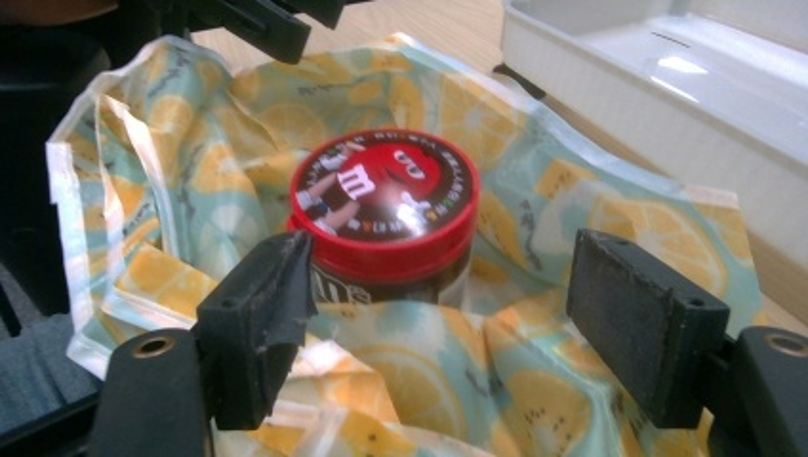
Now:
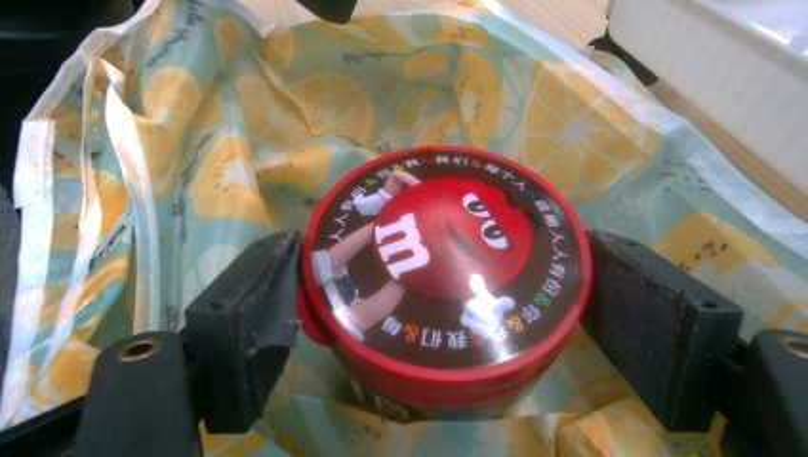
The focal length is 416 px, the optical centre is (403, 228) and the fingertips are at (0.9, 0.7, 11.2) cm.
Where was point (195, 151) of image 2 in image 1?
[190, 157]
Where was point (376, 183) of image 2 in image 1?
[335, 152]
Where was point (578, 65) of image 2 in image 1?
[470, 74]
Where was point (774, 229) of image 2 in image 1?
[597, 161]
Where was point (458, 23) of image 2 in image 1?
[385, 53]
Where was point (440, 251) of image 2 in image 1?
[381, 182]
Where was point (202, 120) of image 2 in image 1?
[192, 137]
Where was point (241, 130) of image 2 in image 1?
[225, 140]
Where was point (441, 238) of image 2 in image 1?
[381, 176]
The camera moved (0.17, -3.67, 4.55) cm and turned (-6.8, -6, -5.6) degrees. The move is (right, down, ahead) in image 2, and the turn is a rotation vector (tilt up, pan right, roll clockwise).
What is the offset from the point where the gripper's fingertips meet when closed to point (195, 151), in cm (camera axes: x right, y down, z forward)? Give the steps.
Match in image 1: (190, 157)
Lens distortion: small
With the camera's turn undone = (190, 157) rotated by (6.8, 6, 5.6) degrees = (247, 91)
Parallax in y = 91 - 151 = -60 px
Pixels from centre = 91 - 228 = -137 px
Depth = (focal length * move down - pixels from centre * move ahead) / parallax = (416 * (-3.67) - (-137) * 4.55) / (-60) = (-1526.72 - (-623.35)) / (-60) = -903.37 / (-60) = 15.1 cm
Right of the camera = (x - centre x) * depth / focal length = (195 - 403) * 15.1 / 416 = -7.5 cm
Down from the camera = (y - centre y) * depth / focal length = (151 - 228) * 15.1 / 416 = -2.8 cm
From the fingertips = (right, down, depth) - fingertips = (-7.5, -2.8, 15.1) - (0.9, 0.7, 11.2) = (-8.4, -3.5, 3.9) cm
Between the fingers? no
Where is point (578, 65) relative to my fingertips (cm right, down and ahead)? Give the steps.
Match in image 1: (470, 74)
Lens distortion: small
With the camera's turn undone = (470, 74) rotated by (6.8, 6, 5.6) degrees = (539, 20)
Parallax in y = 20 - 65 = -45 px
Pixels from centre = 20 - 228 = -208 px
Depth = (focal length * move down - pixels from centre * move ahead) / parallax = (416 * (-3.67) - (-208) * 4.55) / (-45) = (-1526.72 - (-946.4)) / (-45) = -580.32 / (-45) = 12.9 cm
Right of the camera = (x - centre x) * depth / focal length = (578 - 403) * 12.9 / 416 = 5.4 cm
Down from the camera = (y - centre y) * depth / focal length = (65 - 228) * 12.9 / 416 = -5.1 cm
From the fingertips = (right, down, depth) - fingertips = (5.4, -5.1, 12.9) - (0.9, 0.7, 11.2) = (4.5, -5.8, 1.7) cm
Between the fingers? no
